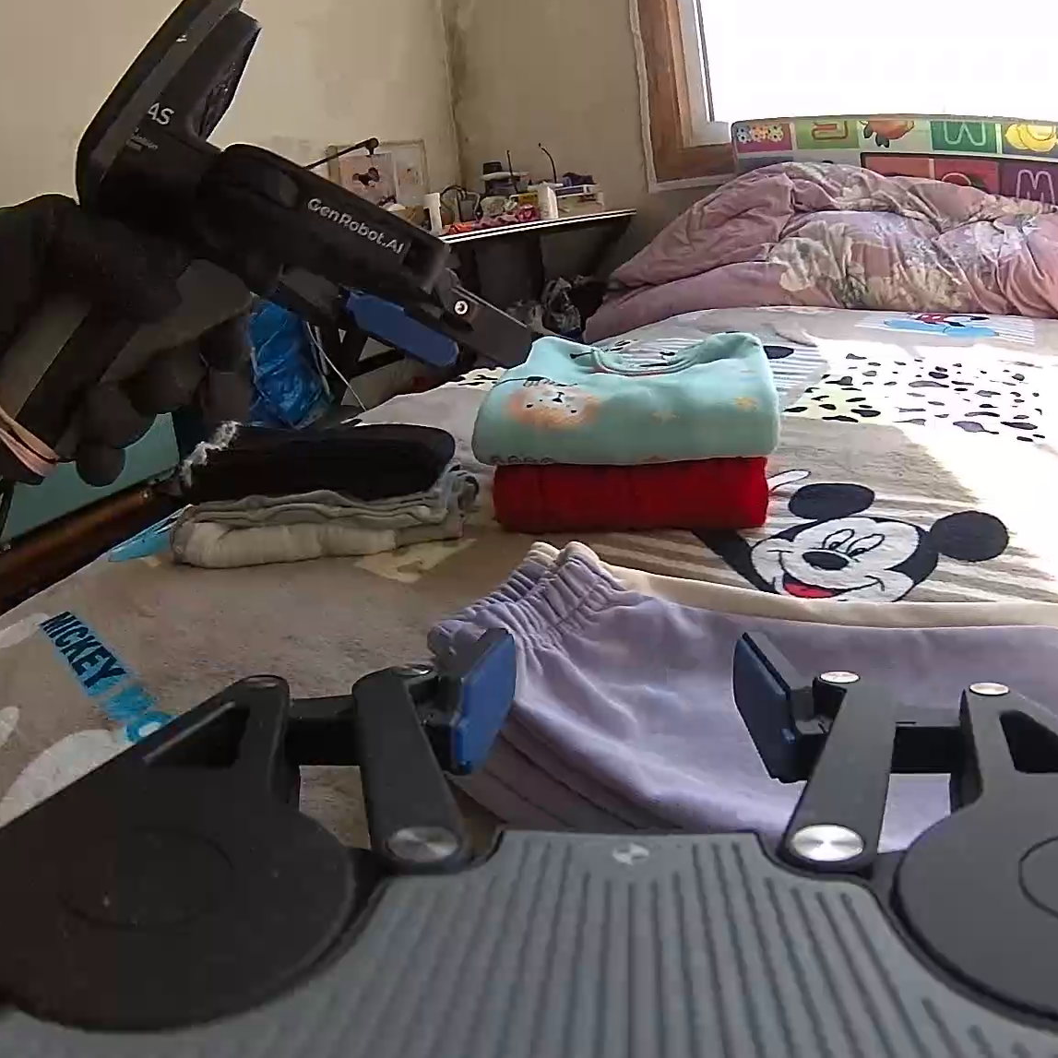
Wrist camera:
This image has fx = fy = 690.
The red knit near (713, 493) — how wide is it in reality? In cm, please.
4.3cm
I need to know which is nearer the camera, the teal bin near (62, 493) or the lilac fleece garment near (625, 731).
the lilac fleece garment
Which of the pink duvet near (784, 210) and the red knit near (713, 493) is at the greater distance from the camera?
the pink duvet
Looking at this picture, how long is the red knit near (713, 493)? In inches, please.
7.5in
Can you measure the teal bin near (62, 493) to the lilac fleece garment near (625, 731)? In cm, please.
110.0cm
